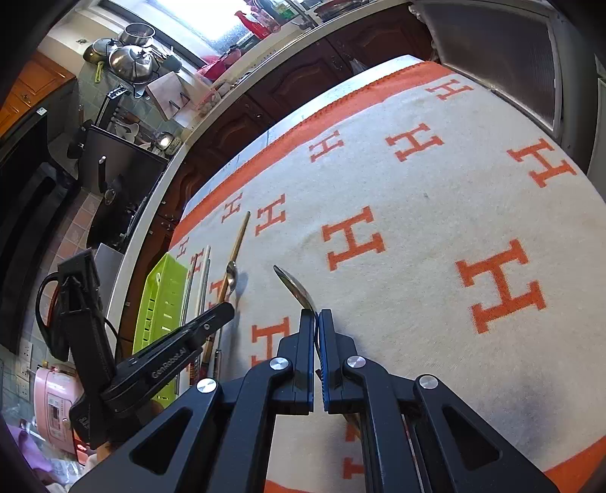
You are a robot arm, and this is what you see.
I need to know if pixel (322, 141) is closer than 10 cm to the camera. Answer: No.
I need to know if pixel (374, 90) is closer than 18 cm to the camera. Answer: No.
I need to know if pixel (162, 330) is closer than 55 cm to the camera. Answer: Yes.
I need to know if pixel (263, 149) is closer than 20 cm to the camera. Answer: No.
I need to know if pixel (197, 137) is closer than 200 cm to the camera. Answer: Yes.
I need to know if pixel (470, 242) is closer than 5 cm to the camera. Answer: No.
